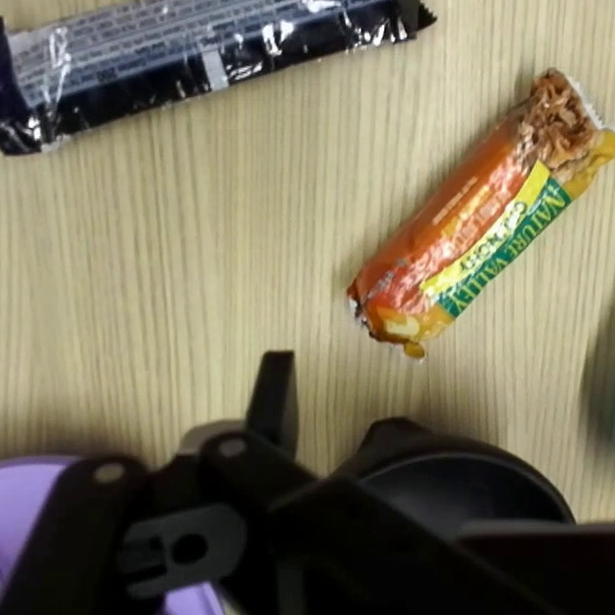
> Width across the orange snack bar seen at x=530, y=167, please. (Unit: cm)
approx. 4.1 centimetres
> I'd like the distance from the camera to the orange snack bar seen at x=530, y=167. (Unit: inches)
approx. 10.3 inches
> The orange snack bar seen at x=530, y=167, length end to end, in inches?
approx. 4.7 inches
